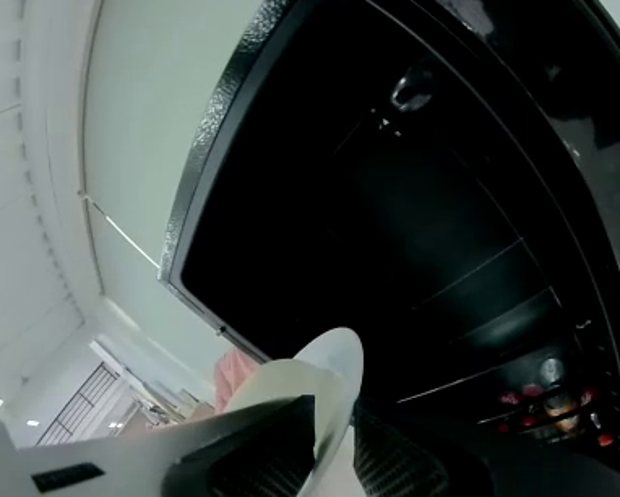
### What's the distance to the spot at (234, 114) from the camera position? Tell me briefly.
The spot at (234, 114) is at a depth of 14.9 cm.

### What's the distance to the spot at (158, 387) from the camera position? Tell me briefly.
The spot at (158, 387) is at a depth of 314.0 cm.

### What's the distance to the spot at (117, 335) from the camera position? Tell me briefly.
The spot at (117, 335) is at a depth of 260.5 cm.

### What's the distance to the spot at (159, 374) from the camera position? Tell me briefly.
The spot at (159, 374) is at a depth of 269.2 cm.

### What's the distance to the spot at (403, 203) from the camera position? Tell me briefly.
The spot at (403, 203) is at a depth of 39.1 cm.

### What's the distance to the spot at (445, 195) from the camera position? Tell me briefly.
The spot at (445, 195) is at a depth of 35.9 cm.

